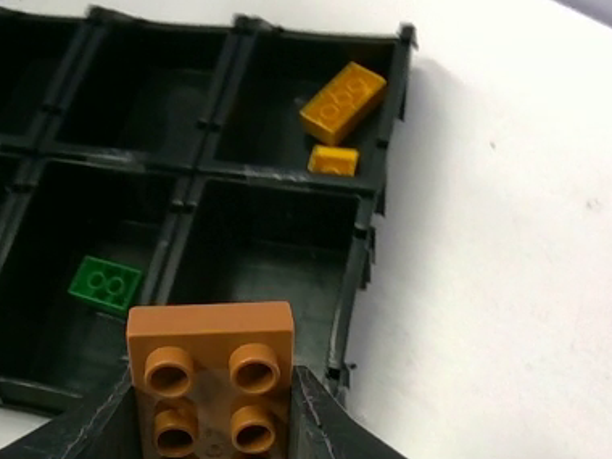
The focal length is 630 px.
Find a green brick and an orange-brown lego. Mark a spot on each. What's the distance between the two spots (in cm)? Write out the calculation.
Green brick: pixel (105, 284), depth ~ 46.1 cm
Orange-brown lego: pixel (213, 400), depth ~ 13.0 cm
Difference across the image ~ 9.7 cm
Depth difference = 46.1 - 13.0 = 33.1 cm
Distance = sqrt(difference across the image**2 + depth difference**2) = sqrt(9.7**2 + 33.1**2) = 34.5 cm
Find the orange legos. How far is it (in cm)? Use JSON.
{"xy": [342, 100], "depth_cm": 48.8}
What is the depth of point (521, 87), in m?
0.49
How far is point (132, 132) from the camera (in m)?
0.54
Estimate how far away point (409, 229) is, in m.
0.46
